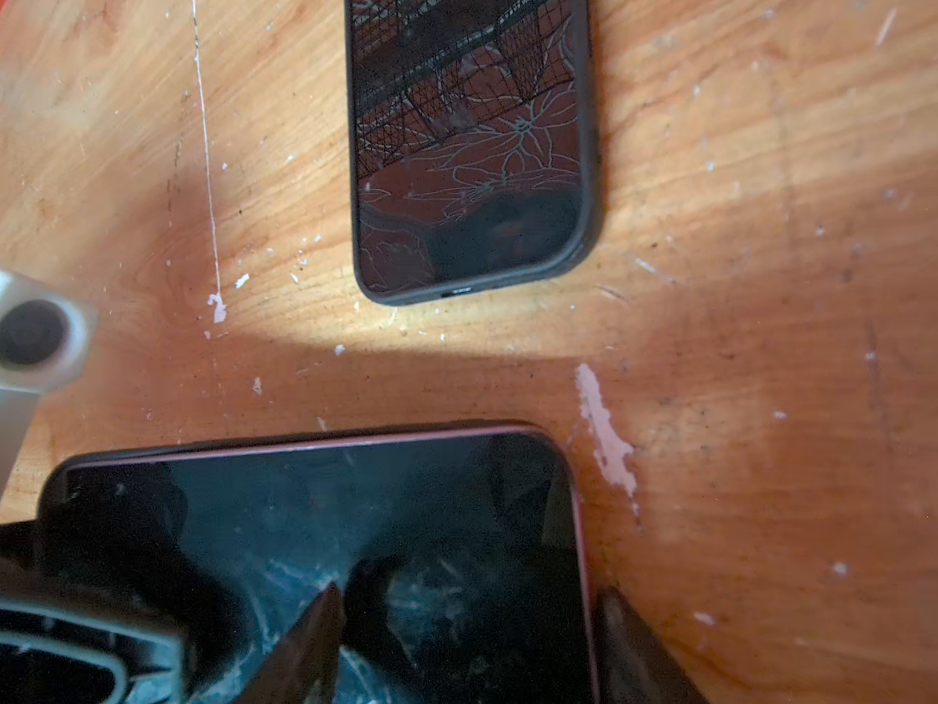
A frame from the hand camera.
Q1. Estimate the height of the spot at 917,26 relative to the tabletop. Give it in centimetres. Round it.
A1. 0

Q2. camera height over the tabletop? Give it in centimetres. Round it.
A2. 10

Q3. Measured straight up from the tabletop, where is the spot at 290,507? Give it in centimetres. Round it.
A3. 3

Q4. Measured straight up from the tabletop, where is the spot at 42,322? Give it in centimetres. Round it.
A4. 6

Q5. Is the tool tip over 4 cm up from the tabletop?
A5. No

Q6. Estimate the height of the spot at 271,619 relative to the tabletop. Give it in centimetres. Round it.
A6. 3

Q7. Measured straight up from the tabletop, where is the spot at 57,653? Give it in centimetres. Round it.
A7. 7

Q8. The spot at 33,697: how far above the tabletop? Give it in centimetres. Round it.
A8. 7

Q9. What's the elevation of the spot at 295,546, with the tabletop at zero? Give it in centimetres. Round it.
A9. 3

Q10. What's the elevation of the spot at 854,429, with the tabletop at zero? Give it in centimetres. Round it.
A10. 0

